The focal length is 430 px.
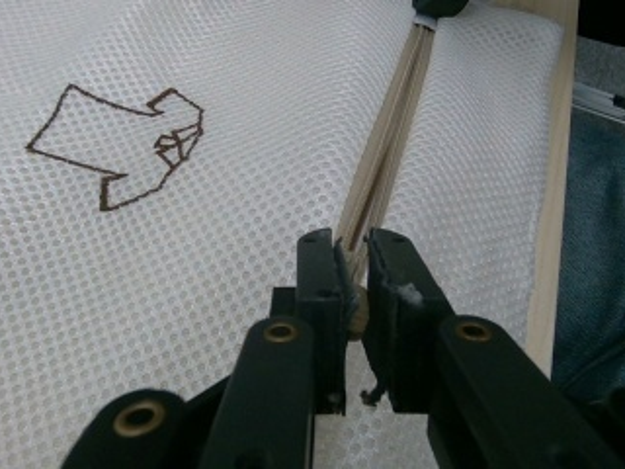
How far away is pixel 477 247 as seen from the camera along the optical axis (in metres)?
0.17

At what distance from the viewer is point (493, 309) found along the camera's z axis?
159 mm

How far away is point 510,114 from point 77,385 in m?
0.21

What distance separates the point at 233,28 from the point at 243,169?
0.09 metres

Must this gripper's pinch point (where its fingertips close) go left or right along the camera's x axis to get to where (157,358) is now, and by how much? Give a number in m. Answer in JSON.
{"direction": "left", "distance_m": 0.061}

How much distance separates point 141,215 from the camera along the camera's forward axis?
0.16 m

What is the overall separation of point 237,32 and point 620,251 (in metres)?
0.24

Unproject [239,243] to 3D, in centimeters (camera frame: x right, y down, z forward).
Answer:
(-2.7, 0.3, 15.9)

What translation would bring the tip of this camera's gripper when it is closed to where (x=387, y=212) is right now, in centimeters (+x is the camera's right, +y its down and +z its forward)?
(2.0, -1.7, 5.7)

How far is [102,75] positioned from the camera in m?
0.19

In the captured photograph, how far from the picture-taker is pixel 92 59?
18.7 centimetres

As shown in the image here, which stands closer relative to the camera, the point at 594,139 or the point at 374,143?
the point at 374,143

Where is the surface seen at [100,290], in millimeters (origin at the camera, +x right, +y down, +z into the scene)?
(-73, 19, 147)

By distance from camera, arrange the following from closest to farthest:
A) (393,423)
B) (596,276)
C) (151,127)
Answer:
(393,423) → (151,127) → (596,276)

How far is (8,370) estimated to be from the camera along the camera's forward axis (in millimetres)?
132

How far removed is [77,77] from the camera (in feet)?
0.60

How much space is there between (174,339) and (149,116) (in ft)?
0.32

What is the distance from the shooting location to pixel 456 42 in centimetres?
21.6

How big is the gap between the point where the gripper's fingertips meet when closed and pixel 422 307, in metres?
0.04

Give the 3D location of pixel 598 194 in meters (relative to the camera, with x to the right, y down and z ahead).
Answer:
(0.170, -0.024, 0.249)

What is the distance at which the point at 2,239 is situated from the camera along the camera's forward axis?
148mm

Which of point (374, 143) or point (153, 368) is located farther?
point (374, 143)

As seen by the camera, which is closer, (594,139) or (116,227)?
(116,227)

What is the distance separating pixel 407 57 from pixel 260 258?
0.425 feet

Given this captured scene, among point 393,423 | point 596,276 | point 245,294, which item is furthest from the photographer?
point 596,276

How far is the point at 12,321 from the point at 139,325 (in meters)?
0.04

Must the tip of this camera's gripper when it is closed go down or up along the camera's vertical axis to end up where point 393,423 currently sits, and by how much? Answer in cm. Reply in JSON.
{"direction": "down", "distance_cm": 4.6}
